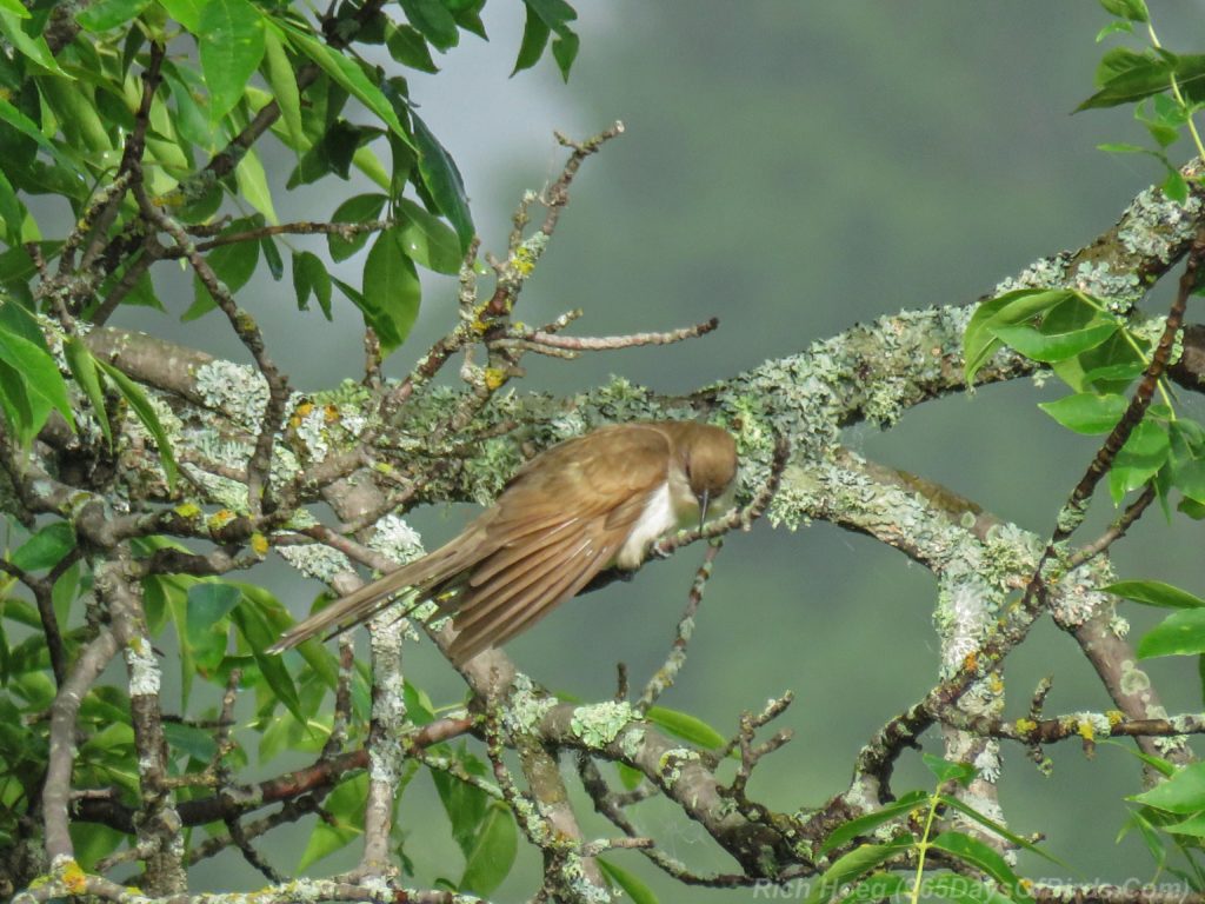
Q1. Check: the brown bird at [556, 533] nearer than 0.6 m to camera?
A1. No.

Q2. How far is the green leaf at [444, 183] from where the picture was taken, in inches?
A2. Maybe 45.4 in.

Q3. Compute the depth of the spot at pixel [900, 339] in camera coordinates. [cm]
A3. About 128.2 cm from the camera.

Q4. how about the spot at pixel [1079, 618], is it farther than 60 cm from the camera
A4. Yes.

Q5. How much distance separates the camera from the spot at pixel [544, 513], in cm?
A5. It's roughly 120.3 cm from the lens.

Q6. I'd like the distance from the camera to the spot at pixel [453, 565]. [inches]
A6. Close to 45.6 in.

